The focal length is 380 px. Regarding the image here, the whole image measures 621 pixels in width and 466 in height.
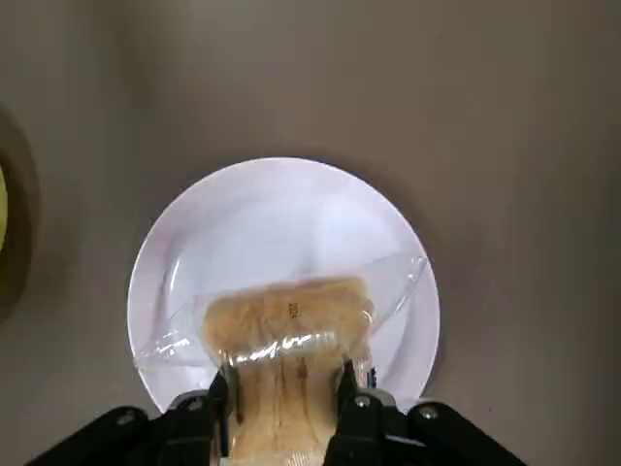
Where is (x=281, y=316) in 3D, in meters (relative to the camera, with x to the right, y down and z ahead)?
(-0.013, 0.034, 0.158)

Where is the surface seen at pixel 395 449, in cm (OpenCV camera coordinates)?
(2.2, 5.6, 9.8)

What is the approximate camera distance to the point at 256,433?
0.146 metres

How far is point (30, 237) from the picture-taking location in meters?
0.256

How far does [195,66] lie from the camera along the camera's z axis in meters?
0.246

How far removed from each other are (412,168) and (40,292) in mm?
262

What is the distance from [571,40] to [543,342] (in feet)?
0.602

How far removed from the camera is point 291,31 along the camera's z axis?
241mm

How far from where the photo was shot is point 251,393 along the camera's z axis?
0.148 metres

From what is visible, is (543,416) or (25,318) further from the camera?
(25,318)

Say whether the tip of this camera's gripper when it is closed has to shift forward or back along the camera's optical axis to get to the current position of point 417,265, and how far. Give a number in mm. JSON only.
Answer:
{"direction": "forward", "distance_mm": 63}

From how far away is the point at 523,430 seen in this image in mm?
226

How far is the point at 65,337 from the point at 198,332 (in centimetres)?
9.6

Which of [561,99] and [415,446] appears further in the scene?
[561,99]

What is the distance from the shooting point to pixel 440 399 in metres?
0.231

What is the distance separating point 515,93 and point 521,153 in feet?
0.122

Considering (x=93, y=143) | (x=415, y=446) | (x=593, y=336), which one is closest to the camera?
(x=415, y=446)

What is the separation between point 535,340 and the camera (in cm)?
22.6

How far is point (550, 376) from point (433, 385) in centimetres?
7.0

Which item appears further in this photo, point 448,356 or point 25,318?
point 25,318

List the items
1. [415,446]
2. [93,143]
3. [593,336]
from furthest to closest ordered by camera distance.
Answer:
1. [93,143]
2. [593,336]
3. [415,446]

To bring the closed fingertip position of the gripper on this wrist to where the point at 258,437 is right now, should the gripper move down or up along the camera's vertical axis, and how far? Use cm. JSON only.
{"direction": "down", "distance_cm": 2.4}

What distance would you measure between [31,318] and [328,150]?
0.758 ft

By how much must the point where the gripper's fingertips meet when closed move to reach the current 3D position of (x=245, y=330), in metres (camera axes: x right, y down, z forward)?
(-0.019, -0.015, 0.001)

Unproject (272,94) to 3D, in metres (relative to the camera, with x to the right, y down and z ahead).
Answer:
(-0.026, -0.090, 0.242)

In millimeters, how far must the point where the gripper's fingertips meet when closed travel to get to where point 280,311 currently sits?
23

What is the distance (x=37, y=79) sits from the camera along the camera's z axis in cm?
25.6
